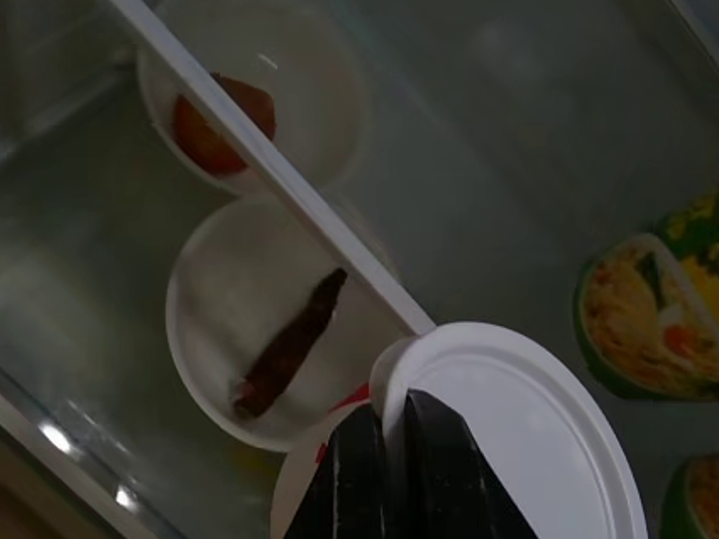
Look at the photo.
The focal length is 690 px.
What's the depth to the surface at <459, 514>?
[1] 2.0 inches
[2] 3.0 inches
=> [2]
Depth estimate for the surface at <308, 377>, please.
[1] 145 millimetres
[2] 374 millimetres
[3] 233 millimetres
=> [2]
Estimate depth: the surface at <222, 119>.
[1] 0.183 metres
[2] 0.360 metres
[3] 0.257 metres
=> [1]
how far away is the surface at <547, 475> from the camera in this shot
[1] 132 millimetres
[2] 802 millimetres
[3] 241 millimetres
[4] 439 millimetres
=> [1]
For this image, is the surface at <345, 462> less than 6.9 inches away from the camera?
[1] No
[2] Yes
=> [2]
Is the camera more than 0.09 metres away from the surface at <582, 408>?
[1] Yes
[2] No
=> [1]
